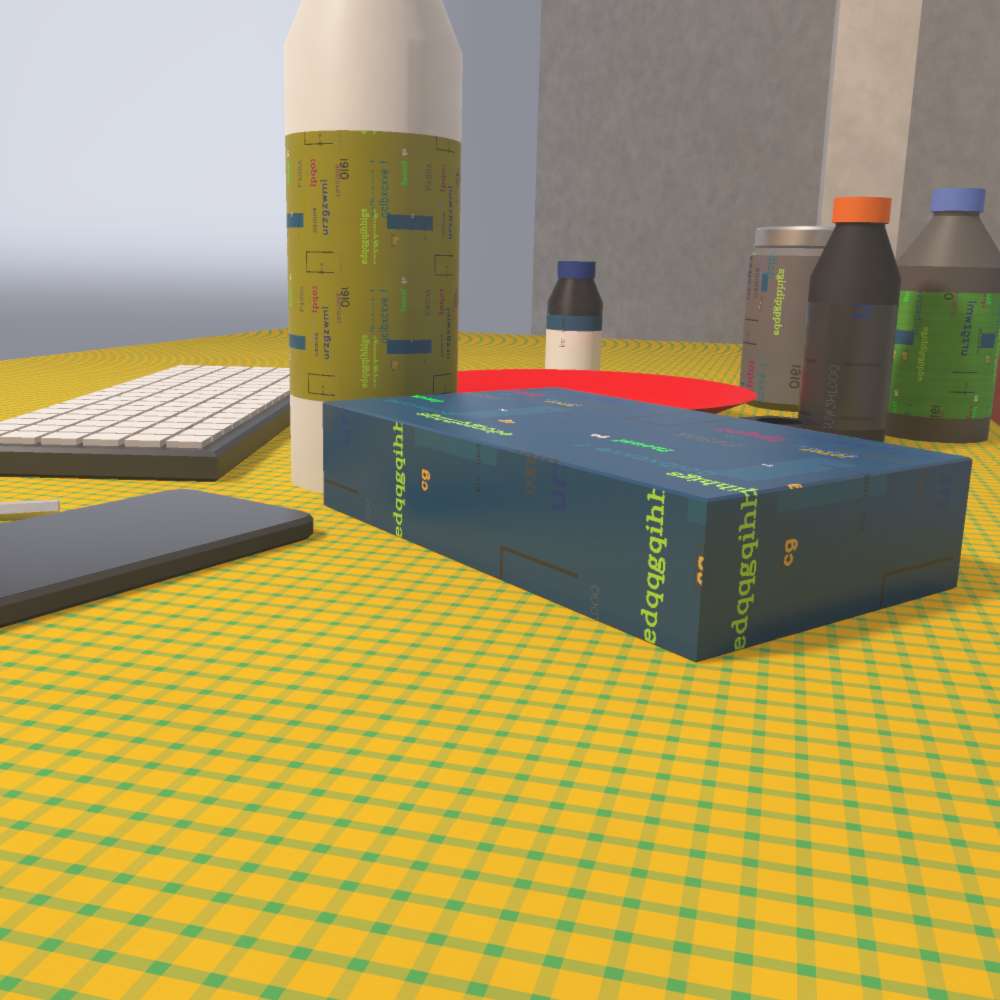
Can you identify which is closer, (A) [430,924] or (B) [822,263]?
(A) [430,924]

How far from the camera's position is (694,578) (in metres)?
0.269

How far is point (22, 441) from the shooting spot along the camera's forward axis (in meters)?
0.480

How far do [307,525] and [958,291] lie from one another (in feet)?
1.431

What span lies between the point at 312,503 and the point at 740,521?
21.9 centimetres

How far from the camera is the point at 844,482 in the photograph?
0.295 m

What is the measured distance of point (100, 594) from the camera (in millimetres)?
309

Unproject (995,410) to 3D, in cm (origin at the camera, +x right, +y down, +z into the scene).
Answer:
(83.8, -15.1, 178.3)

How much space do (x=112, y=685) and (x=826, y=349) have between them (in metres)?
0.443

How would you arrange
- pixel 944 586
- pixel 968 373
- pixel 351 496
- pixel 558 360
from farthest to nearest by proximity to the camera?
pixel 558 360 → pixel 968 373 → pixel 351 496 → pixel 944 586

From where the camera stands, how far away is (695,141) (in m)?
5.109

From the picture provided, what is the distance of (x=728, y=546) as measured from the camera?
0.271 metres

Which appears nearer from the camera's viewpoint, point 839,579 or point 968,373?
point 839,579

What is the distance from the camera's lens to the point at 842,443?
0.354 m

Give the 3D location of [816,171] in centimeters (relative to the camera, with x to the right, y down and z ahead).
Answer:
(137.5, -142.7, 458.1)

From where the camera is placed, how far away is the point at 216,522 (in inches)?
14.59

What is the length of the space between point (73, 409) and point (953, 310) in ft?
1.660
